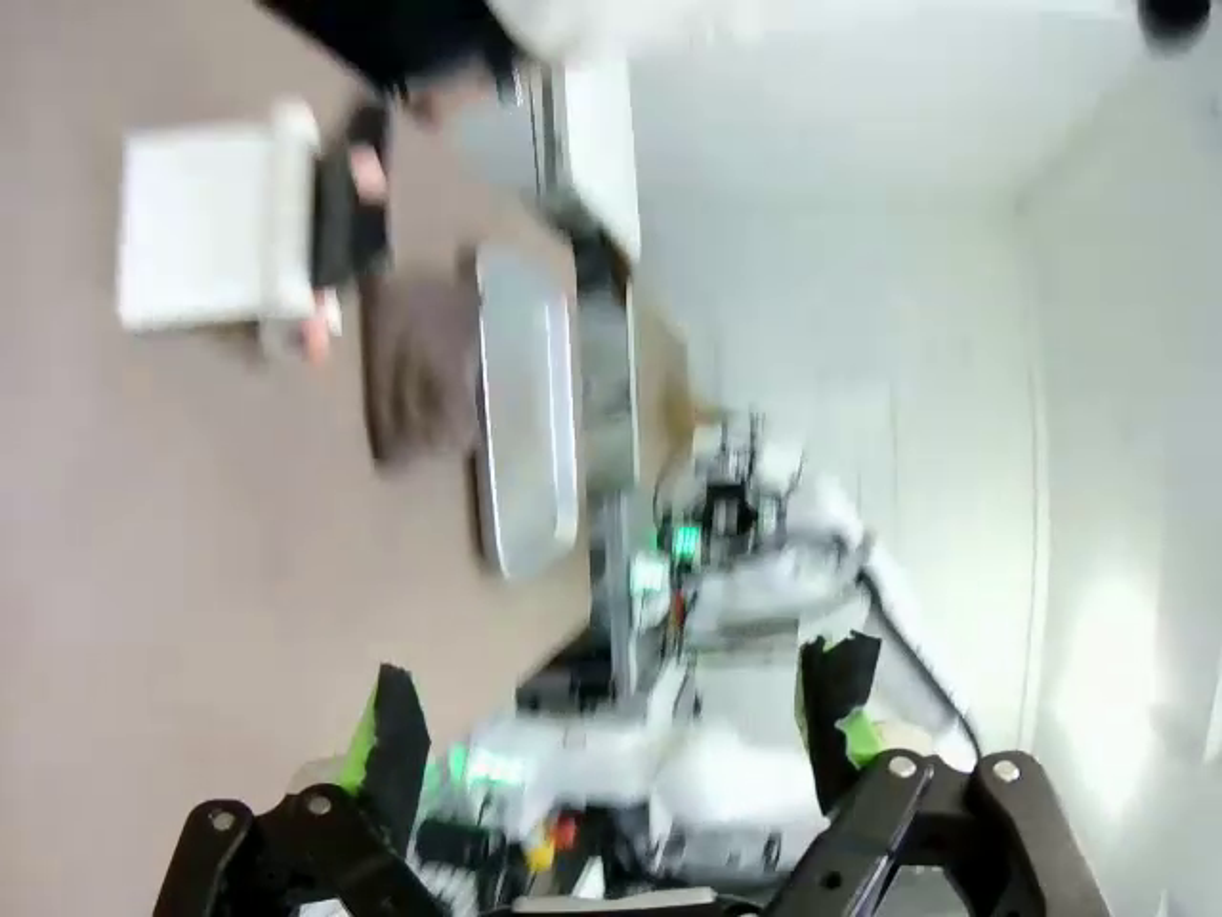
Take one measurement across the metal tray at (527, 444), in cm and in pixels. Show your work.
Real size: about 39.1 cm
Opposite edges: (516, 255), (533, 573)
Size in pixels = sqrt((533 - 516)^2 + (573 - 255)^2) = 318 px
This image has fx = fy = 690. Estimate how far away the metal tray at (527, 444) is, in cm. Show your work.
Distance = focal length * real size / size in pixels = 690 * 39.1 / 318 = 84.8 cm
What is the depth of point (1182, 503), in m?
2.11
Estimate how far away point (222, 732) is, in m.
0.35
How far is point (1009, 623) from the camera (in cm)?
340.8
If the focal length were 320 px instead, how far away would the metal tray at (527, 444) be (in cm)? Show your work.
Distance = focal length * real size / size in pixels = 320 * 39.1 / 318 = 39.3 cm
